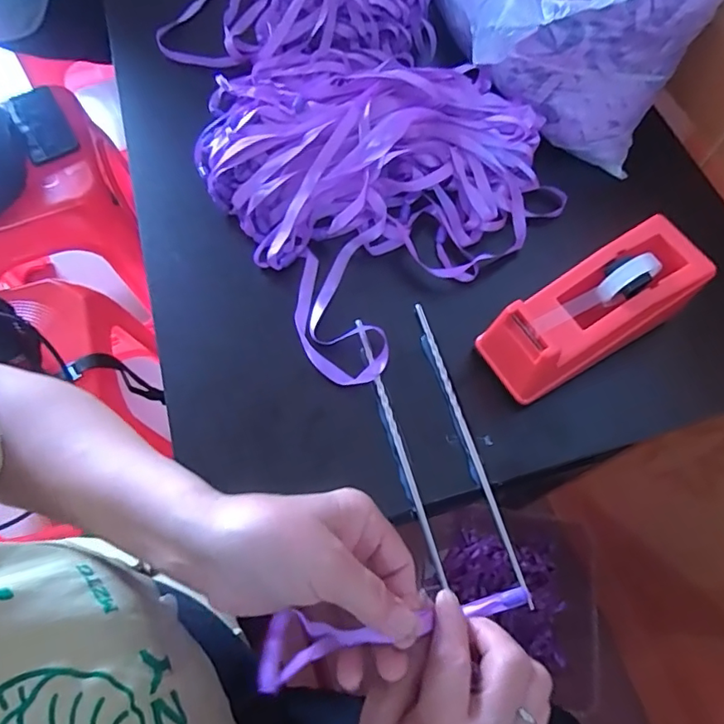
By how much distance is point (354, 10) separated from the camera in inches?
20.38

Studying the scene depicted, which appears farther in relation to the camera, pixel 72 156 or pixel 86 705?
pixel 72 156

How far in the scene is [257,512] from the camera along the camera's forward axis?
25.9 cm

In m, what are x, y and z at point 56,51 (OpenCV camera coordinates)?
(-0.560, -0.569, 0.971)

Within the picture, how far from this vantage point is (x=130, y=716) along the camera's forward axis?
0.810ft

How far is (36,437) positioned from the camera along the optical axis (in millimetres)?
308

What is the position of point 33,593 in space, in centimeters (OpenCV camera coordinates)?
(-15.0, 10.6, 24.2)

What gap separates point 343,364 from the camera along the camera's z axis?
398 millimetres

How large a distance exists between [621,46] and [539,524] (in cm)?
90.4

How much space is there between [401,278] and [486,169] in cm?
11.6

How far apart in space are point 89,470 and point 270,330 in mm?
169

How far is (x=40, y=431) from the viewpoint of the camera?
0.312 m

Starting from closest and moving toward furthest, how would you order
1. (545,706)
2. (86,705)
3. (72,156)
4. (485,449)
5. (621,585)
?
(86,705)
(545,706)
(485,449)
(72,156)
(621,585)

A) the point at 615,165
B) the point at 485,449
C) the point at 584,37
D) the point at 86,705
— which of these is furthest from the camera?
the point at 615,165

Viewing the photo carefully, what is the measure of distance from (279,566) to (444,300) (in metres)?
0.269

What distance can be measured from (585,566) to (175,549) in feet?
3.118

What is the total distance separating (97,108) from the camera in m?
1.867

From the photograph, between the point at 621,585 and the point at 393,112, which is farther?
the point at 621,585

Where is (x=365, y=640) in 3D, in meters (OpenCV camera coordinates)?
(0.002, 0.143, 0.272)

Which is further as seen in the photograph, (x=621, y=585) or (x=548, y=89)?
(x=621, y=585)

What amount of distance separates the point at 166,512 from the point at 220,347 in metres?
0.172

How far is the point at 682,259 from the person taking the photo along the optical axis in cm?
36.5

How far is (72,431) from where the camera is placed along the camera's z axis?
31.5cm
